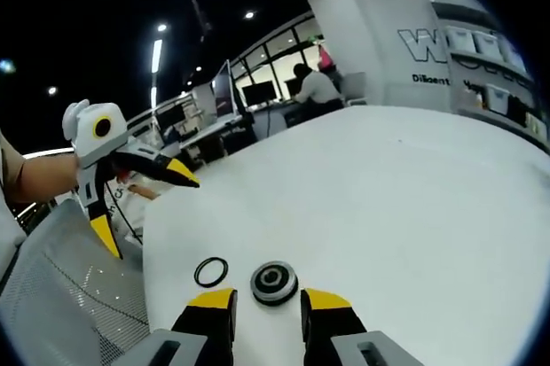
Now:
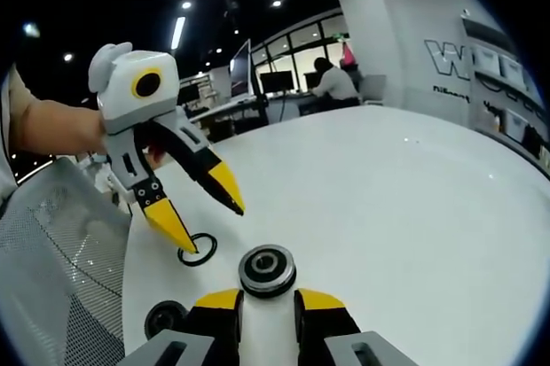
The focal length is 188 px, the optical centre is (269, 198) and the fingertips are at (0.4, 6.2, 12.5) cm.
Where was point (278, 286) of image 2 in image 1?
[284, 295]
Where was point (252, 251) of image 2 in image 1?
[260, 268]
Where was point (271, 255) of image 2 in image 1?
[275, 270]
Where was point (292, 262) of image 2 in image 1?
[293, 273]
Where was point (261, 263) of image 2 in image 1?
[268, 278]
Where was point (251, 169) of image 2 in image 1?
[245, 188]
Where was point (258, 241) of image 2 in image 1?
[263, 259]
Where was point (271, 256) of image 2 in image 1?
[276, 271]
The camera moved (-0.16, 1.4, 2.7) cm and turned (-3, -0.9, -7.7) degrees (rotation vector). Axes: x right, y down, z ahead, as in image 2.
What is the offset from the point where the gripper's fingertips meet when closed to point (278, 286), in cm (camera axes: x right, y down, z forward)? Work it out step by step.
Same point in image 1: (284, 295)
Lens distortion: small
With the camera's turn undone = (284, 295) rotated by (3, 0.9, 7.7) degrees = (274, 284)
Disparity in x = 274 - 278 = -4 px, too small to triangulate
Depth ~ 11.8 cm
Right of the camera ~ 0.6 cm
Down from the camera ~ 6.0 cm
From the fingertips = (right, down, depth) - fingertips = (0.6, 6.0, 11.8) - (0.4, 6.2, 12.5) = (0.2, -0.2, -0.7) cm
Between the fingers? yes
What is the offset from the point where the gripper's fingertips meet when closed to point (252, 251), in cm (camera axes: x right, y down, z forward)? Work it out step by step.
Same point in image 1: (260, 268)
Lens distortion: small
With the camera's turn undone = (260, 268) rotated by (3, 0.9, 7.7) degrees = (255, 255)
Disparity in y = 255 - 251 = 4 px, too small to triangulate
Depth ~ 14.7 cm
Right of the camera ~ -1.4 cm
Down from the camera ~ 4.3 cm
From the fingertips = (right, down, depth) - fingertips = (-1.4, 4.3, 14.7) - (0.4, 6.2, 12.5) = (-1.8, -1.9, 2.2) cm
Between the fingers? no
